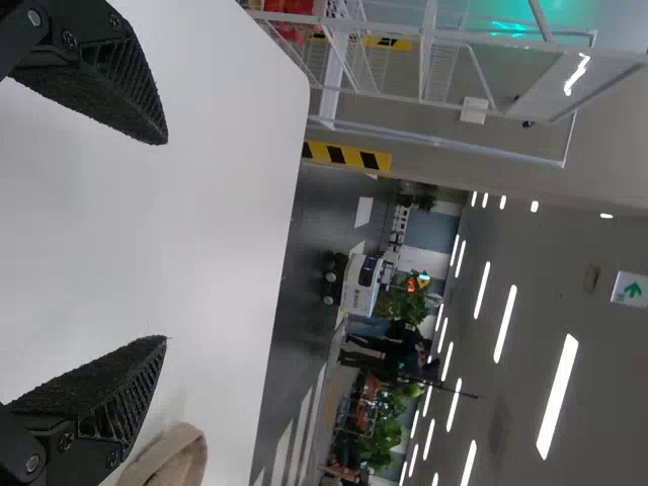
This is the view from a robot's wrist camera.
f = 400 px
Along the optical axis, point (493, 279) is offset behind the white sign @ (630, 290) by 476 cm.
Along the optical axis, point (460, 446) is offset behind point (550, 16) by 501 cm.
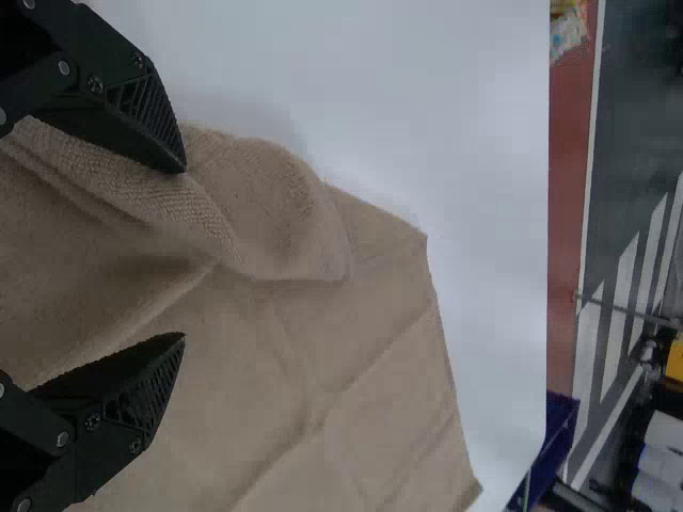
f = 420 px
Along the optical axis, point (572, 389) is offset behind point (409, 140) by 364 cm.
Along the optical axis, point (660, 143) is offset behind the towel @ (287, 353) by 367 cm.
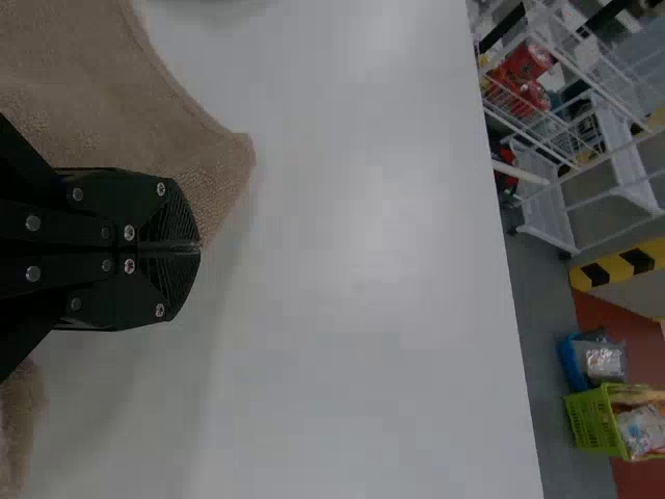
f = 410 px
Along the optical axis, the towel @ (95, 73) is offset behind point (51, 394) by 6 cm.
